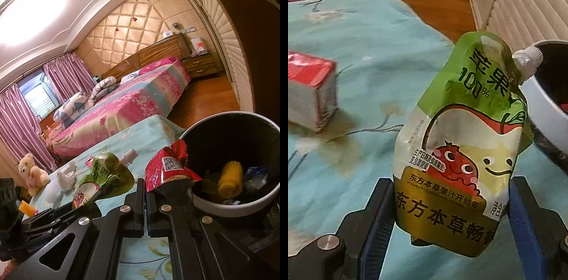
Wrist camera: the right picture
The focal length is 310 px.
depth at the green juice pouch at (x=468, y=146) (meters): 0.117
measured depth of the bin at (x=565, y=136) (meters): 0.230
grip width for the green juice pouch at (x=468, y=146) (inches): 1.8
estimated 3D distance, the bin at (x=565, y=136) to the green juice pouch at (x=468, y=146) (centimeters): 14.1
